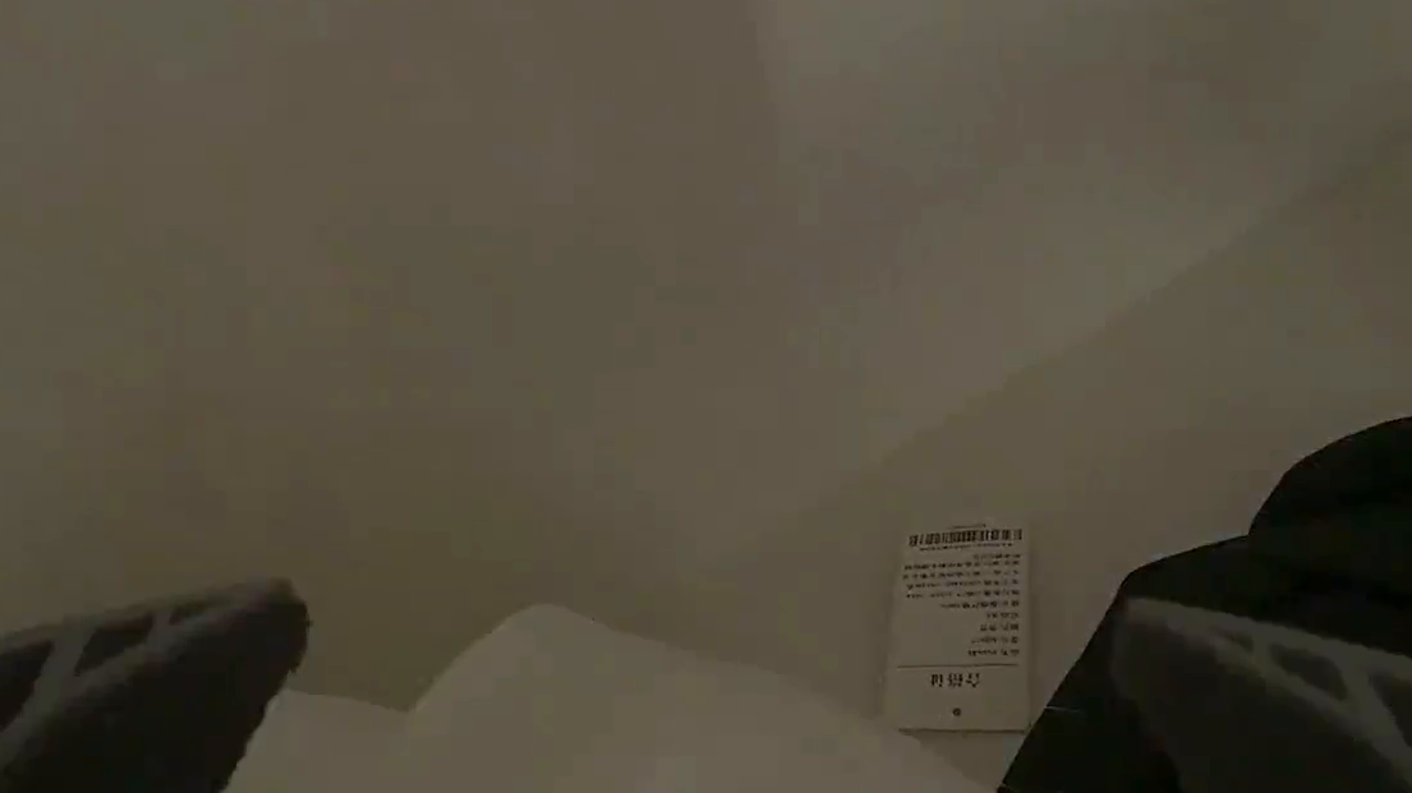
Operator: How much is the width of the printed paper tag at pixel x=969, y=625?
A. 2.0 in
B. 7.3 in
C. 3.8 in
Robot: A
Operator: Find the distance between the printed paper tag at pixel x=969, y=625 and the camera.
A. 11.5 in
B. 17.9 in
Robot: B
